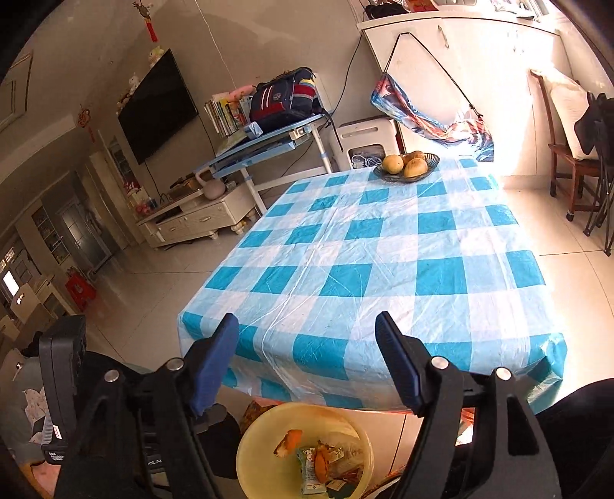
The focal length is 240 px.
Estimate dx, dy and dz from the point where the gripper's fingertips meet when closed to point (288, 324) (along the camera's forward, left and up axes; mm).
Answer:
(122, 22, -37)

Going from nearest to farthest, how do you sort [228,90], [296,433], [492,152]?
1. [296,433]
2. [492,152]
3. [228,90]

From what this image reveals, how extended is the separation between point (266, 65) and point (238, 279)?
59.59 inches

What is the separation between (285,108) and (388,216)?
0.86 m

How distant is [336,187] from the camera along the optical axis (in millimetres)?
527

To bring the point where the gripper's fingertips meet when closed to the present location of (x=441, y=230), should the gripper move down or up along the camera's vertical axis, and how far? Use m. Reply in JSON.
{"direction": "up", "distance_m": 0.072}

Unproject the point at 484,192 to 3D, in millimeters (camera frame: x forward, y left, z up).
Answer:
(300, -295, 108)

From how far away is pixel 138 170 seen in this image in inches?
88.03

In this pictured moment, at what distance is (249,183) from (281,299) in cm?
145.0

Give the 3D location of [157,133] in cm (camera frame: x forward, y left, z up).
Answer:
(169.1, 143.7, 119.1)

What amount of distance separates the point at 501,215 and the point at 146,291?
2.19 metres

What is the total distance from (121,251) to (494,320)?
5.18 metres

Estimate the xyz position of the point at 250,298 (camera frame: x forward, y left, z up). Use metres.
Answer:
(0.317, 0.079, -0.057)

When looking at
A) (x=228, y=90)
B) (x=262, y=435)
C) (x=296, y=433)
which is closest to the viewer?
(x=262, y=435)

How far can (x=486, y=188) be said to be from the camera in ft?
1.01

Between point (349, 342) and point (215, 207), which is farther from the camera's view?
point (215, 207)

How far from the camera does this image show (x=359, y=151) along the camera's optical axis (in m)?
1.18

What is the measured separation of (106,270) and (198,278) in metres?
3.45

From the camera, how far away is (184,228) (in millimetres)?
1897

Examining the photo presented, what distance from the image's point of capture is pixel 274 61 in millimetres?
1120

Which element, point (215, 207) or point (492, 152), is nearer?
point (492, 152)

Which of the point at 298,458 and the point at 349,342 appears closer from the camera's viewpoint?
the point at 349,342

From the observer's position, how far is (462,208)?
0.29 m

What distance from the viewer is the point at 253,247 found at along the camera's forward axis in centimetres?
44.2

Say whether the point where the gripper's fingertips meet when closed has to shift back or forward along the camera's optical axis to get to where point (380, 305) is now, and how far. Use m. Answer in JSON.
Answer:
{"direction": "forward", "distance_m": 0.098}

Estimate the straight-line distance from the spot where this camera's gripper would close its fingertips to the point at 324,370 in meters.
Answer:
0.11

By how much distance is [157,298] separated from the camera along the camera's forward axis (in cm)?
145.9
